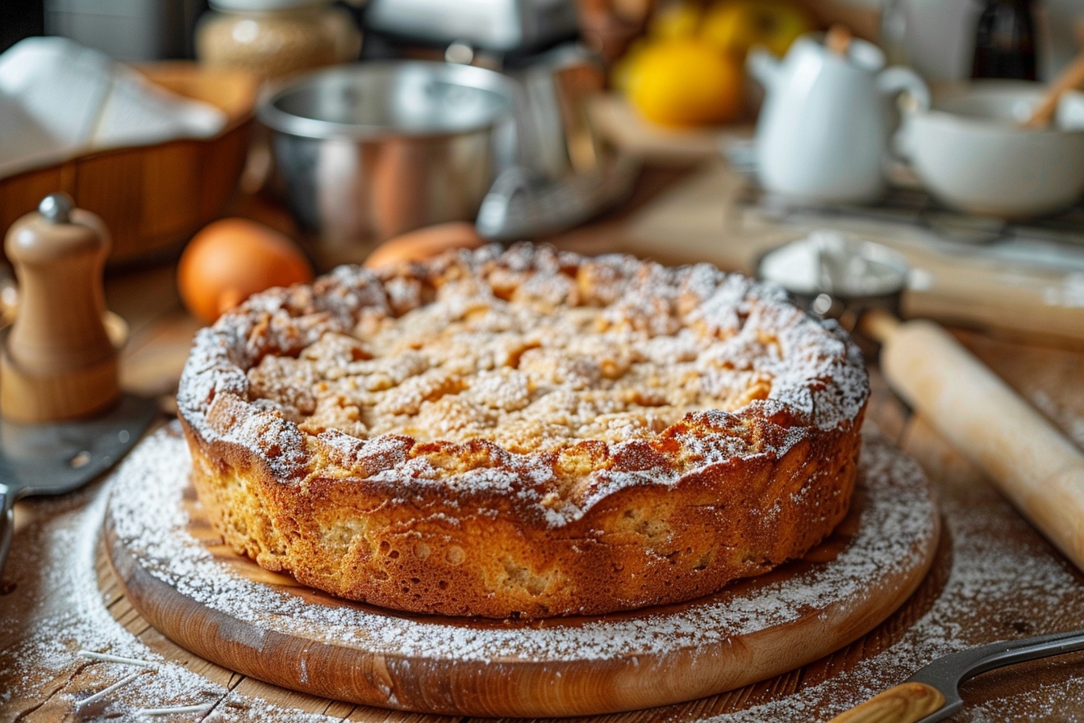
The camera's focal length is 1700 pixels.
Question: Checking: how far is the round crumble cake at (525, 434) from my camera right now, in centimetres? No need to be exact. Tell me briefly.
Answer: Approximately 61 cm.

Question: How far into the scene is the brown egg at (236, 265), counting from the camera, in centimetres? No need to be exact. Tell me briefly.
Answer: Approximately 78 cm.

Question: I want to know how far the yellow lemon at (686, 84) is from the camera. Measure in centimetres. No need to be exact. Answer in a sentence.
Answer: I'd estimate 112 cm.

Question: Say whether point (707, 189) is located less than 200 cm from the camera that shot this. Write 1 for yes and 0 for no.
Answer: 1

Question: I need to know: is point (35, 520) over 30 cm from the camera? Write 1 for yes and 0 for no.
Answer: 1

